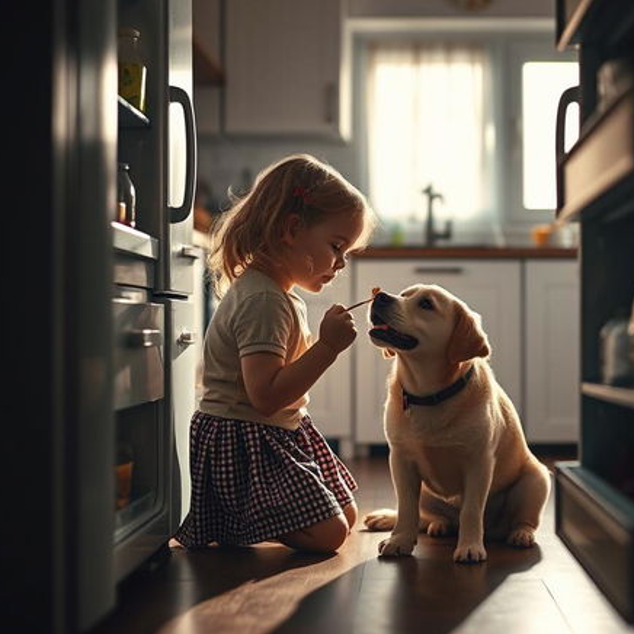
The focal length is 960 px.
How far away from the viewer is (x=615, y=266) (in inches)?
68.0

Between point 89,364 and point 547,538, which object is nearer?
point 89,364

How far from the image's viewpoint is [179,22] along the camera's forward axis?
7.60 ft

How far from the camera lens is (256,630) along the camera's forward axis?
164cm

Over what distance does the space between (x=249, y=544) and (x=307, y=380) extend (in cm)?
44

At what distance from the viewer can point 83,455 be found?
50.4 inches

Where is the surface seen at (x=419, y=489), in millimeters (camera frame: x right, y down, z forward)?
(248, 416, 2305)

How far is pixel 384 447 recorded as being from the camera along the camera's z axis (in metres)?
4.58

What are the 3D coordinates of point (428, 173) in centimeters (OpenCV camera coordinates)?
(61, -78, 521)

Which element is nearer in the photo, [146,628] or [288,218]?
[146,628]

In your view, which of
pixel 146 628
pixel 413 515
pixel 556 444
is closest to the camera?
pixel 146 628

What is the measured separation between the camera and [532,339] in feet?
14.6

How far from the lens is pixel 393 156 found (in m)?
5.23

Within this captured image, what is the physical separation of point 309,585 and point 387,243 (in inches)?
131

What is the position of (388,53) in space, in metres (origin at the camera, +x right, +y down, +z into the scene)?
(0.39, -1.44, 5.25)

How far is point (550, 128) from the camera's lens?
5.25 meters

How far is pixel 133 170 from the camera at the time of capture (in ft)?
7.08

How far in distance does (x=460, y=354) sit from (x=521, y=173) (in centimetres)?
319

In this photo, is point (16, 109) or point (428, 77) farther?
point (428, 77)

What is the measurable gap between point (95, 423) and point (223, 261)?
1.25 m

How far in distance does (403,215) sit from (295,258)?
2.86m

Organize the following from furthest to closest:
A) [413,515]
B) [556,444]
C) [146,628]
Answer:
[556,444] > [413,515] > [146,628]

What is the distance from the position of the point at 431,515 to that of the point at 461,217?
2.93m
